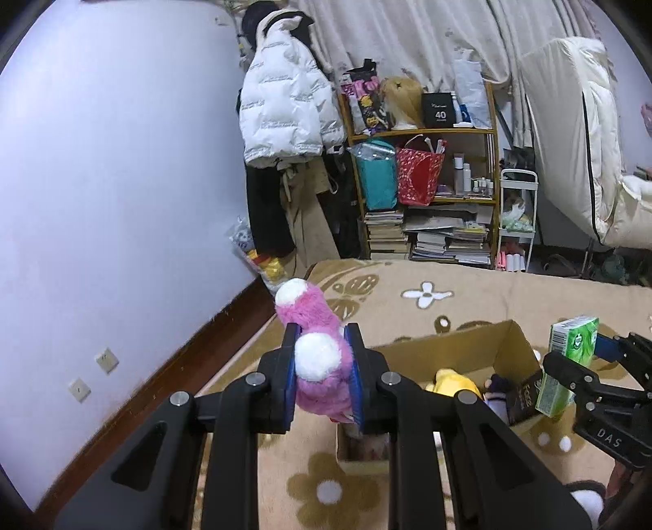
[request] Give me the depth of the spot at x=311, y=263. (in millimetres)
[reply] Looking through the camera, the spot at x=311, y=263 is about 1332 mm away.
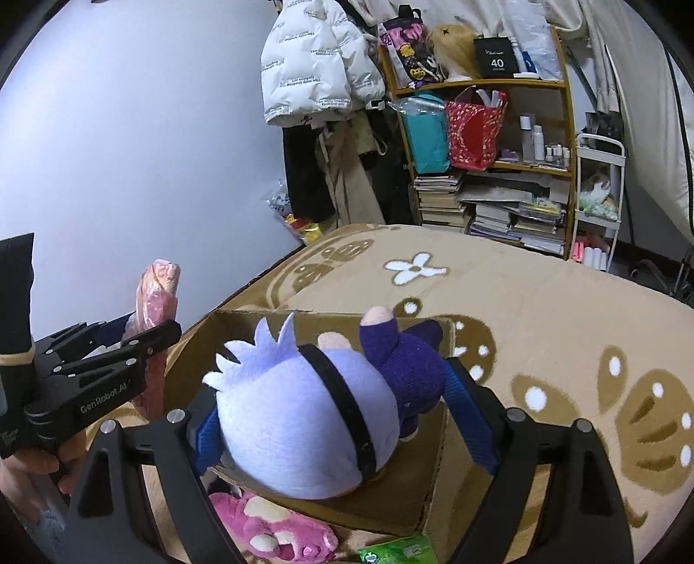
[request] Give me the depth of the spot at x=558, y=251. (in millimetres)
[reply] Looking through the camera, the spot at x=558, y=251 is about 809 mm away.
